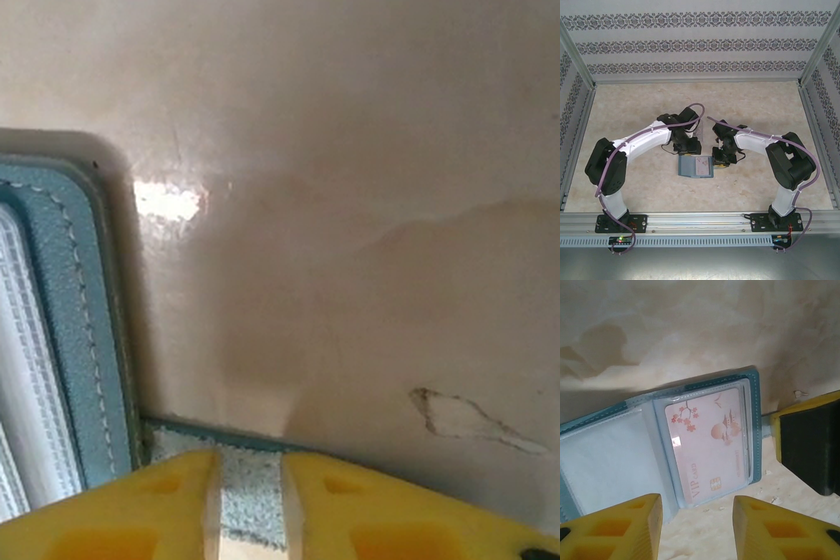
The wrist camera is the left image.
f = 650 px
> lateral/vertical alignment correction for the card holder @ <77, 310>
Report lengths in inches. Positive means right and up.
-0.9, 1.1
